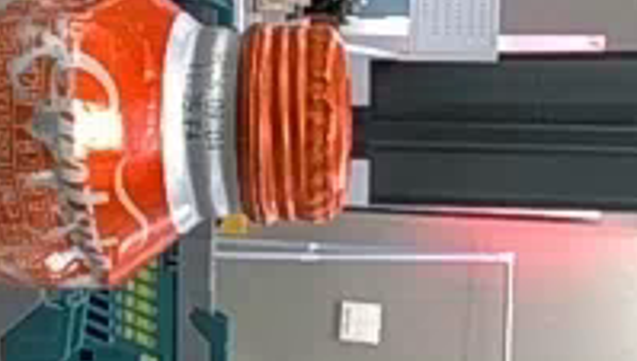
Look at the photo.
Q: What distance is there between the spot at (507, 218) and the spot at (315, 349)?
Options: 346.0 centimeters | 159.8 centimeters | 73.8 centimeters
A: 73.8 centimeters
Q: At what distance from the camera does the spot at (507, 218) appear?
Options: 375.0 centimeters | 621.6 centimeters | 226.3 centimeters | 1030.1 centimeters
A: 226.3 centimeters
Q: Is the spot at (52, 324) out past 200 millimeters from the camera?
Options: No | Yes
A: Yes
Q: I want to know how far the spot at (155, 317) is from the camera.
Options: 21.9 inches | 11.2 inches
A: 21.9 inches
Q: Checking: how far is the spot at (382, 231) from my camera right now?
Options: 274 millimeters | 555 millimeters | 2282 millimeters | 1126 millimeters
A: 2282 millimeters
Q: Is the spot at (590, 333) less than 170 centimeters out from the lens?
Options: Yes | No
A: No
